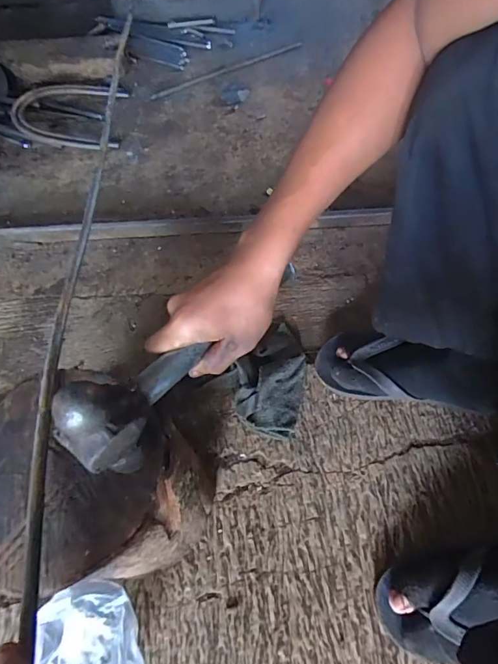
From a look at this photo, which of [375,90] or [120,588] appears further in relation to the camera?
[120,588]

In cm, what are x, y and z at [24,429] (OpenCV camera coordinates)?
(-21.8, 9.3, 41.0)

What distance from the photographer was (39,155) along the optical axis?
0.933 metres

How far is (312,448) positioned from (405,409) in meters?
0.147

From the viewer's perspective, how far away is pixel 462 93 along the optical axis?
23.1cm

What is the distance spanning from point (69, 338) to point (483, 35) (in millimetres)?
659

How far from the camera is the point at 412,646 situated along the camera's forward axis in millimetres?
450

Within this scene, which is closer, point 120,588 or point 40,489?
point 40,489

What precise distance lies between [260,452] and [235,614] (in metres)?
0.186

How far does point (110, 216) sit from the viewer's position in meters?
0.801

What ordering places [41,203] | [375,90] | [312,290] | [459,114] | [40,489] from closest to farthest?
[459,114] → [375,90] → [40,489] → [312,290] → [41,203]

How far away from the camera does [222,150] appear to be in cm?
87.2

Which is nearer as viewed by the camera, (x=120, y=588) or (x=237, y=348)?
(x=237, y=348)

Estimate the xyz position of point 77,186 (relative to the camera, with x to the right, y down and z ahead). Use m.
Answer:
(-0.372, -0.320, 0.869)

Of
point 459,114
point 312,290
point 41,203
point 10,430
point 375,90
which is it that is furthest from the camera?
point 41,203

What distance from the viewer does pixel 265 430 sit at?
57.7 centimetres

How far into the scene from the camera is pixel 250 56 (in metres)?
1.043

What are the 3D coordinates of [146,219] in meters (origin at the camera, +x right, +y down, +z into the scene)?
(-0.198, -0.222, 0.772)

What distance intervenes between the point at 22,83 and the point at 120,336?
90.2 cm

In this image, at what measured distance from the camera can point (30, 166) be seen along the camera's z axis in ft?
3.015

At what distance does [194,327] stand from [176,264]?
1.436 ft

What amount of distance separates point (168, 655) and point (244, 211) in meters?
0.681

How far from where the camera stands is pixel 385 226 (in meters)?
0.713
